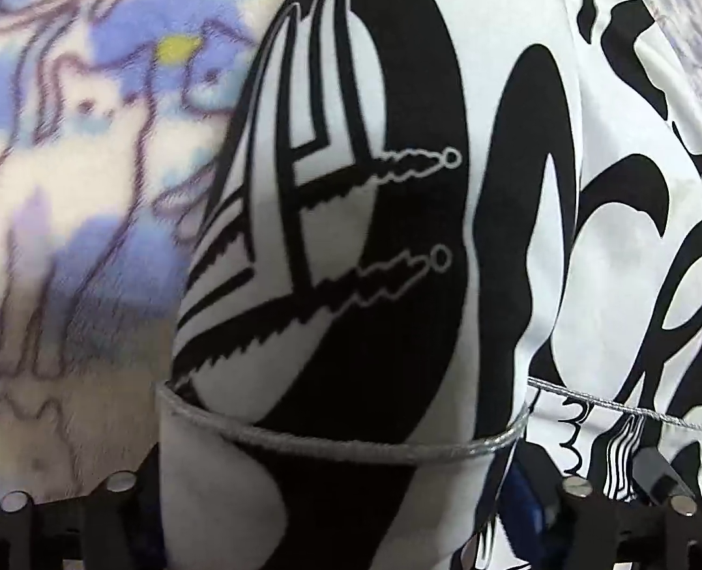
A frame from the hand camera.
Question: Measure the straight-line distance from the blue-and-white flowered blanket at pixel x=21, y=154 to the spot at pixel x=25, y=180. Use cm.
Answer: 0.9 centimetres

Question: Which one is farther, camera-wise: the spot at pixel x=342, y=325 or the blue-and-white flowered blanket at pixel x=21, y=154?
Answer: the blue-and-white flowered blanket at pixel x=21, y=154

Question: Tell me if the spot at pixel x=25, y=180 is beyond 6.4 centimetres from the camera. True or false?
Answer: true

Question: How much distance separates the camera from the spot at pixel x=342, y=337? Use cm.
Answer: 6.2 centimetres

